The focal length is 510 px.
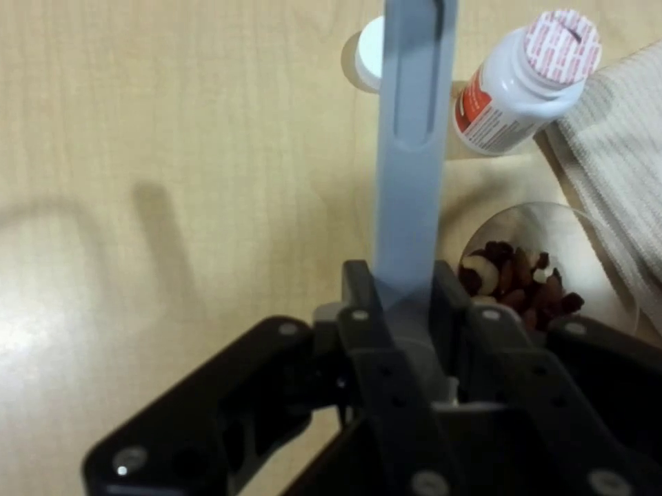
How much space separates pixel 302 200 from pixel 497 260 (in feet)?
0.384

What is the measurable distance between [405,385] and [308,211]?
21.9cm

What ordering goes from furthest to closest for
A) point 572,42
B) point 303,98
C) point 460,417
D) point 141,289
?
point 303,98 → point 141,289 → point 572,42 → point 460,417

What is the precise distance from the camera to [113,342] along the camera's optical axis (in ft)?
0.939

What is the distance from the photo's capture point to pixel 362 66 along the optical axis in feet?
1.015

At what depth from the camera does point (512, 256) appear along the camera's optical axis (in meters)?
0.284

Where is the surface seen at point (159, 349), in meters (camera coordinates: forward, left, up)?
(0.288, 0.099, -0.059)

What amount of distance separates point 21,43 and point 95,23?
0.047 m

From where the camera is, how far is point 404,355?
104 millimetres

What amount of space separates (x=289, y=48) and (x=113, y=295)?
18.7 centimetres

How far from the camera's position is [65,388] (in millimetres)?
280

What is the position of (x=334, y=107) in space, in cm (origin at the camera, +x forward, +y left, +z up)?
(31.8, -0.2, 8.8)

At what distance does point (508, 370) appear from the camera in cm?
10.1

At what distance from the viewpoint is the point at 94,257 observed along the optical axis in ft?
0.959

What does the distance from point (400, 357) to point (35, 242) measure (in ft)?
0.875

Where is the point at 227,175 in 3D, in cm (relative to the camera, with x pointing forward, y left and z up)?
(30.6, 6.3, 4.4)

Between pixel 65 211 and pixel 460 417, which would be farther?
pixel 65 211

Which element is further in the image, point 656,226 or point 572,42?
point 656,226

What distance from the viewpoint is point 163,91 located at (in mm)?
310

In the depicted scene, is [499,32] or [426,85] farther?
[499,32]

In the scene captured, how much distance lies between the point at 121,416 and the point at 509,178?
27.1 centimetres

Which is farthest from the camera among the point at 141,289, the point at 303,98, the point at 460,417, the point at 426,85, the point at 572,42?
the point at 303,98

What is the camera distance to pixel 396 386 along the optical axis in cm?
9.4
